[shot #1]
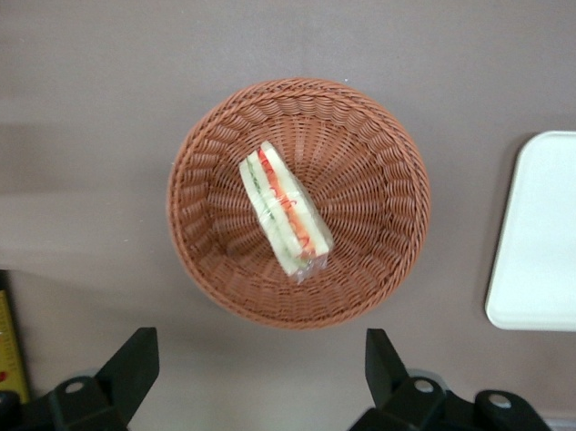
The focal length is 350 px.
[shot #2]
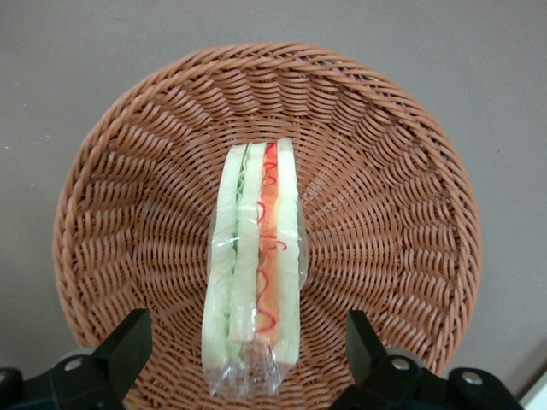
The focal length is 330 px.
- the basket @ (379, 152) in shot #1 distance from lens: 40.4 cm
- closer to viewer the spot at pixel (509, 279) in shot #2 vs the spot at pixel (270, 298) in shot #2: the spot at pixel (270, 298) in shot #2
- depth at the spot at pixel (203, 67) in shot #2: 20.7 cm
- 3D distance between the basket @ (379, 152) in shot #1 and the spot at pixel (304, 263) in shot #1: 16.4 cm
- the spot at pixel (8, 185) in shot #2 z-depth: 27.7 cm
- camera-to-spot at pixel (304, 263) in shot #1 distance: 33.1 cm
